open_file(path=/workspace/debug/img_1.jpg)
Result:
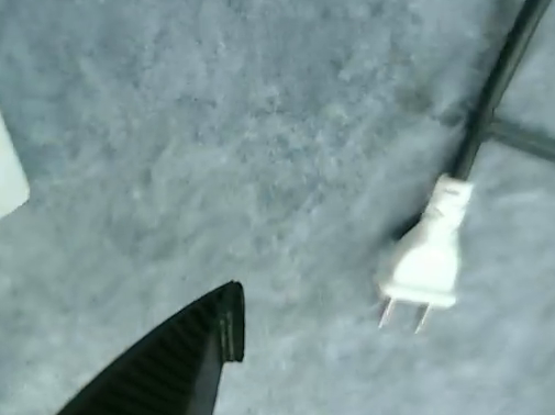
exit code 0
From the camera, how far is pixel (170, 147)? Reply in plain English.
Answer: The z-distance from the camera to pixel (170, 147) is 164 millimetres.
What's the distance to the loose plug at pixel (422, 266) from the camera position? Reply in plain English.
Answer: The loose plug at pixel (422, 266) has a depth from the camera of 168 millimetres.
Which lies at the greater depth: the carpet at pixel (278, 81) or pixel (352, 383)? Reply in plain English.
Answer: Checking the carpet at pixel (278, 81) against pixel (352, 383), the farther from the camera turns out to be pixel (352, 383).
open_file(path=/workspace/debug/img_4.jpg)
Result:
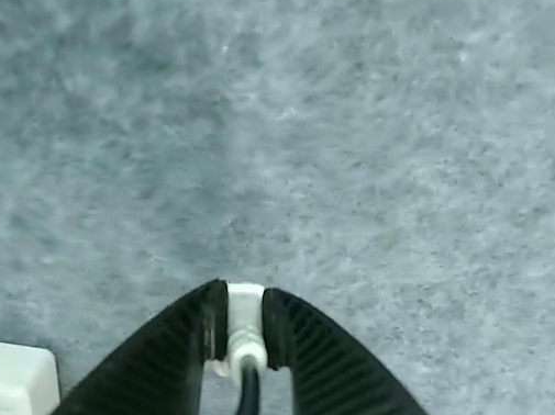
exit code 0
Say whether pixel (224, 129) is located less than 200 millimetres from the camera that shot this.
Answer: Yes
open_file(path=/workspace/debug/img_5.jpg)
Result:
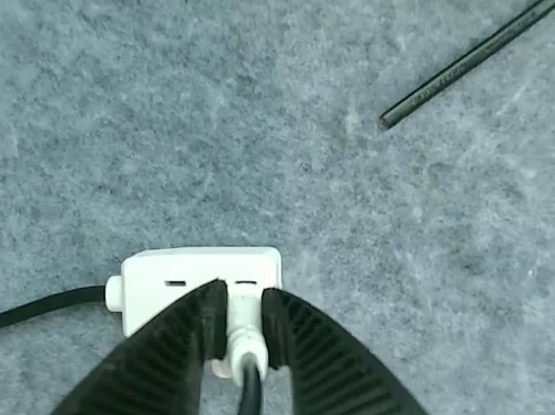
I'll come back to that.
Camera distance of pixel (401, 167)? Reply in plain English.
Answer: Pixel (401, 167) is at a depth of 183 millimetres.
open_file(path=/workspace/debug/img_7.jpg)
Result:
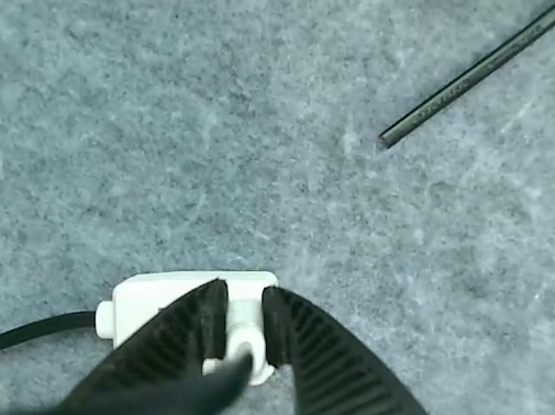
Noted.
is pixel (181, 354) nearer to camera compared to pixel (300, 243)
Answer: Yes
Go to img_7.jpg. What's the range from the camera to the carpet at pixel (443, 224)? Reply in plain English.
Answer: Looking through the camera, the carpet at pixel (443, 224) is about 173 millimetres away.
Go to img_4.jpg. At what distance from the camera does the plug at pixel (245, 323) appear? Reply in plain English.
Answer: Seen from the camera, the plug at pixel (245, 323) lies at a depth of 125 millimetres.
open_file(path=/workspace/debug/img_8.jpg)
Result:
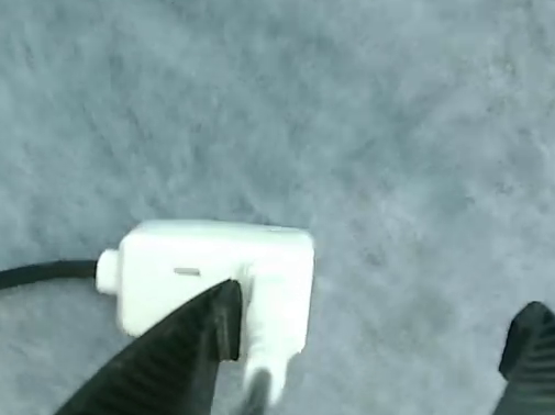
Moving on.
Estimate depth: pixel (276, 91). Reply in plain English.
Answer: The photo places pixel (276, 91) at a depth of 151 millimetres.
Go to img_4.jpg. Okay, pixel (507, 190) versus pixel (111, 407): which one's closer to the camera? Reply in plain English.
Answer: Of pixel (507, 190) and pixel (111, 407), the one in front from the camera's view is pixel (111, 407).
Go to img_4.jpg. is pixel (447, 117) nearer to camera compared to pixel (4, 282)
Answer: Yes
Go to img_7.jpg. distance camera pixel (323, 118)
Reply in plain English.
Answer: From the lens, pixel (323, 118) is about 177 millimetres away.
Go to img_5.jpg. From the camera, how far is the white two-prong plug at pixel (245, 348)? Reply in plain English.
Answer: The camera is separated from the white two-prong plug at pixel (245, 348) by 115 millimetres.
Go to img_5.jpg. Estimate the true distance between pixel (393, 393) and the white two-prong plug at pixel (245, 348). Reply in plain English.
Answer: Between pixel (393, 393) and the white two-prong plug at pixel (245, 348), the distance is 37 millimetres.
